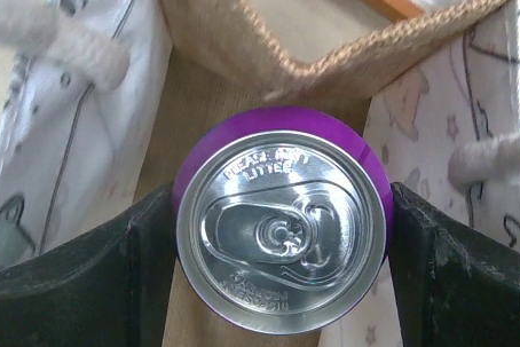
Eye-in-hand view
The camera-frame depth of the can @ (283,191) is 0.12 meters.
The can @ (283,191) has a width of 0.06 meters.
